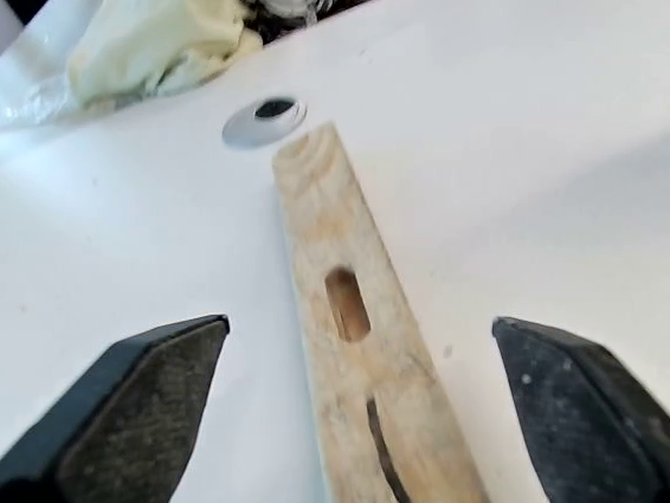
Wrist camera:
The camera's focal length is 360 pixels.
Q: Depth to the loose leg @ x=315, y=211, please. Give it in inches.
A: The depth is 5.6 inches.
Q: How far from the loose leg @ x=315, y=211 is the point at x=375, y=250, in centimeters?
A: Best guess: 3.3 centimeters.
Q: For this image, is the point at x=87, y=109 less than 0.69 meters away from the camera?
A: Yes
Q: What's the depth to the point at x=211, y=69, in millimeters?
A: 318 millimeters from the camera.
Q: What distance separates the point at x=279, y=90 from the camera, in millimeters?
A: 268 millimeters.
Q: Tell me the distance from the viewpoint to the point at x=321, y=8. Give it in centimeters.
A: Its depth is about 36.0 centimeters.
